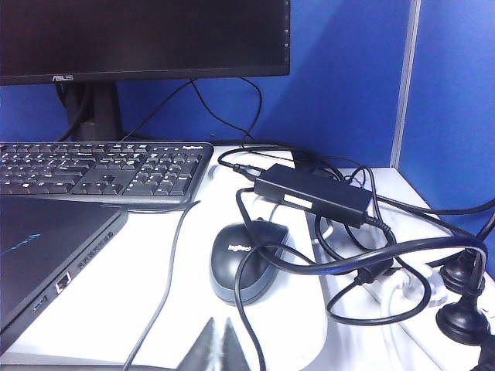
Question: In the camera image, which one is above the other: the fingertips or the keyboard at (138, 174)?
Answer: The keyboard at (138, 174) appears above the fingertips in the camera image.

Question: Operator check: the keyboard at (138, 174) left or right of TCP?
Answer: Should be left.

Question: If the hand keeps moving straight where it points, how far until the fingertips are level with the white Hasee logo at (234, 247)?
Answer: It's 5.9 inches.

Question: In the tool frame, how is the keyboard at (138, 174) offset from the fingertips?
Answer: It's 5.7 inches left, 5.7 inches down and 12.9 inches forward in the gripper's frame.

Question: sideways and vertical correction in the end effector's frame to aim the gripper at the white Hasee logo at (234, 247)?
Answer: It's 0.3 inches left and 4.2 inches down.

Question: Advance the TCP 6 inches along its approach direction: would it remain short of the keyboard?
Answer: yes

